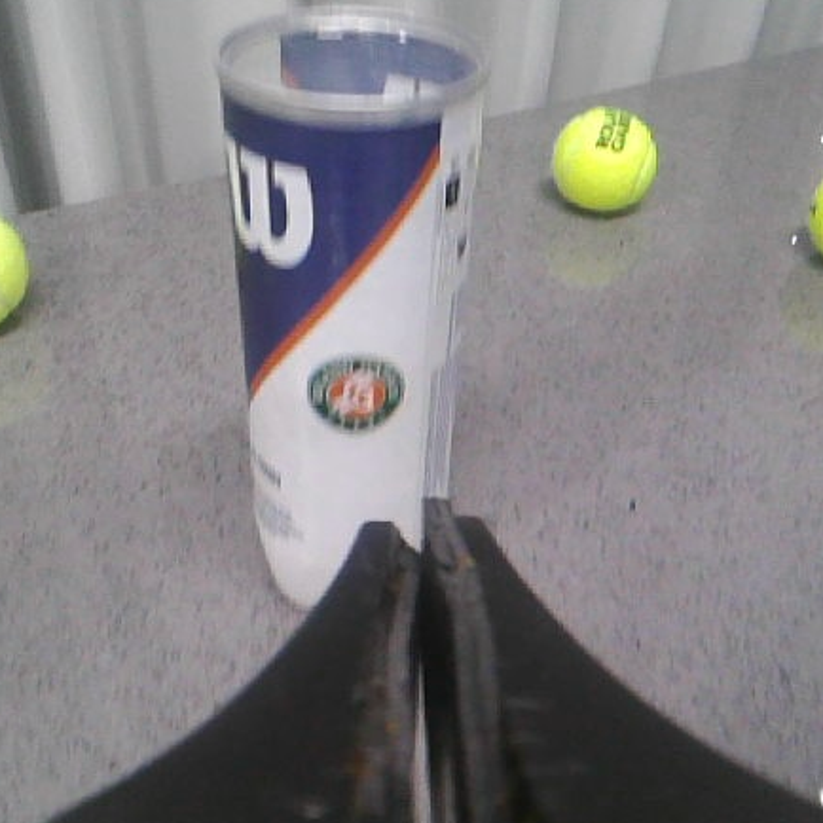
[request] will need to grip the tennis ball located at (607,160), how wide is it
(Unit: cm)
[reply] ~6.6 centimeters
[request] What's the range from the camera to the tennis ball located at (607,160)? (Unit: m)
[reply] ~0.586 meters
